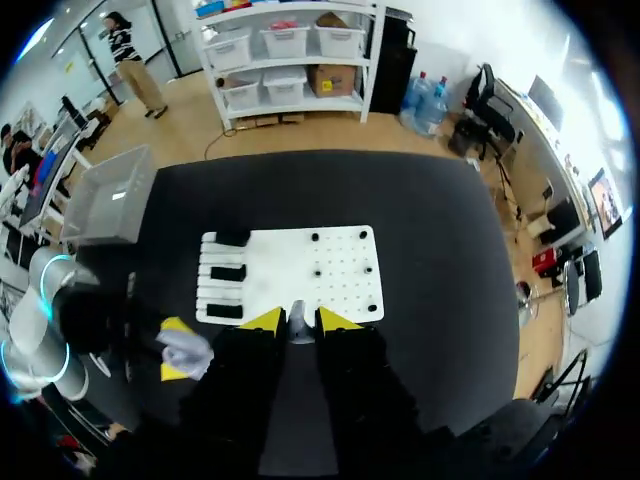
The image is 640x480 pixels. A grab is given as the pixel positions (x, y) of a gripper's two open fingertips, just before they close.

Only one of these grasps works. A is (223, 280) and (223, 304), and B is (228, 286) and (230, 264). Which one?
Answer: B

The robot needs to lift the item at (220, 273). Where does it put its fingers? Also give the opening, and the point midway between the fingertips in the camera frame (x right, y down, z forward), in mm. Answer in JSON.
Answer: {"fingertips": [[232, 263], [232, 288]], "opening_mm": 41, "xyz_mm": [-117, 67, 312]}

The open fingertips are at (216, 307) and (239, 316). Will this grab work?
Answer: No

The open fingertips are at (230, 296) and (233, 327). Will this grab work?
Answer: Yes

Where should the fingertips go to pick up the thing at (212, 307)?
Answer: [[227, 299], [227, 325]]

